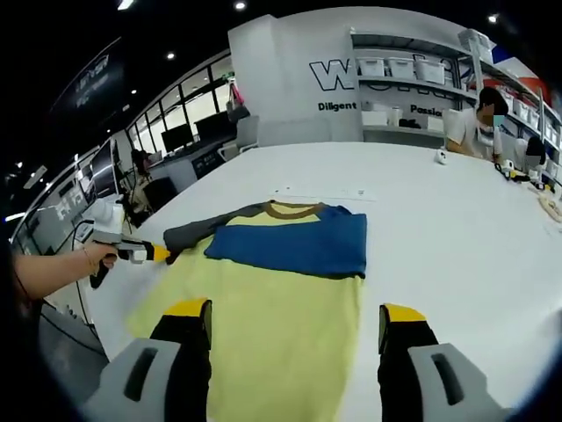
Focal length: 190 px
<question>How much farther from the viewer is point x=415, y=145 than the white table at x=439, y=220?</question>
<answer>approx. 1.576 meters</answer>
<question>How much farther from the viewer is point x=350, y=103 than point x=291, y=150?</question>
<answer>approx. 1.157 meters</answer>
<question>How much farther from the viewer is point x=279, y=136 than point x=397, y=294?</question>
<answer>approx. 0.900 meters</answer>
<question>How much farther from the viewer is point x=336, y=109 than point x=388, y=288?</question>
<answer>approx. 1.955 meters</answer>
